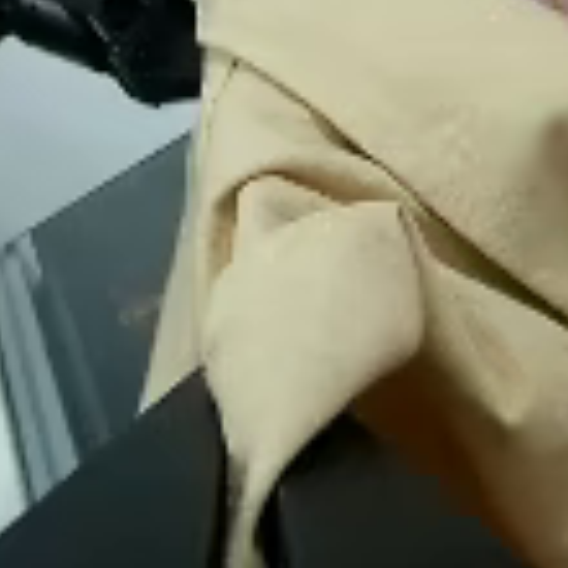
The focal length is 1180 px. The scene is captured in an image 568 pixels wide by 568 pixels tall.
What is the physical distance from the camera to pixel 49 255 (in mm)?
1110

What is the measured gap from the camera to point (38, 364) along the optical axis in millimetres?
961

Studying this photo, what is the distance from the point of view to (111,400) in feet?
2.87

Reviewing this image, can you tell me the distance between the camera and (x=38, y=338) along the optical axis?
99.5 centimetres

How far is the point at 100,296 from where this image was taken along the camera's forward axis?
3.301ft

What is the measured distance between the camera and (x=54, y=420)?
0.89m

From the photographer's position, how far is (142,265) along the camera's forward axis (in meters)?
1.02

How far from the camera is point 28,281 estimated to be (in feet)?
3.57

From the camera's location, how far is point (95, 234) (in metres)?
1.10
